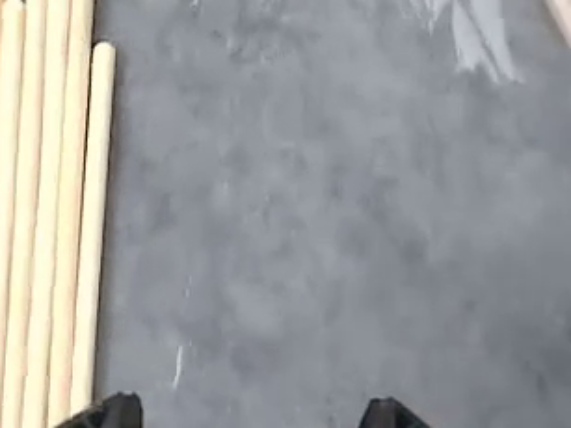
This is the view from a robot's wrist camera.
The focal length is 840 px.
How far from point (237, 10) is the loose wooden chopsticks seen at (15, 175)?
0.071 metres
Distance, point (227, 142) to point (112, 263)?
0.043 metres
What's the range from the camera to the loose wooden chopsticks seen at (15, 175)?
0.212 metres
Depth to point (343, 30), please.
0.221 metres
